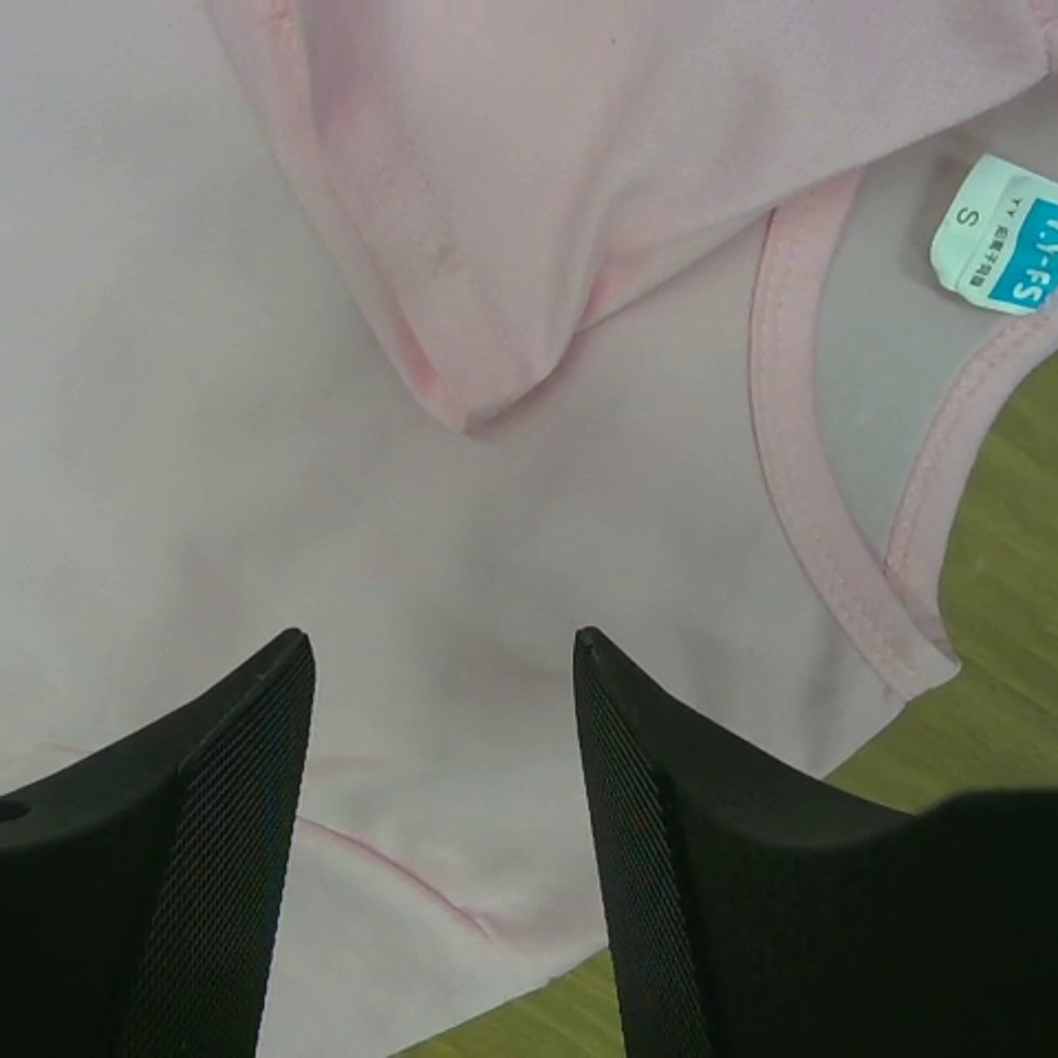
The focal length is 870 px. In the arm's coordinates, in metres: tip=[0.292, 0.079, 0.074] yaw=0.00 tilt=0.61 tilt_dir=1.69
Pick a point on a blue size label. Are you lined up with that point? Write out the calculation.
Blue size label: at (1052, 236)
Spot straight below the gripper: (468, 548)
Offset right in the picture ≈ 0.119 m
Offset up in the picture ≈ 0.069 m
Picture right, in the arm's axes = (cos(yaw), sin(yaw)) = (cos(0.00), sin(0.00)) = (1.000, 0.000)
Picture up, in the arm's axes = (-sin(yaw), cos(yaw)) = (0.000, 1.000)
Move = offset right × picture right + offset up × picture up = 0.119 × (1.000, 0.000) + 0.069 × (0.000, 1.000) = (0.119, 0.069) m
Goal = tip + move = (0.292, 0.079) + (0.119, 0.069) = (0.411, 0.148) m
Length of the move = √(0.119² + 0.069²) = 0.138 m
Lined up (within 0.02 m)? 0.138 ≥ 0.02, so no
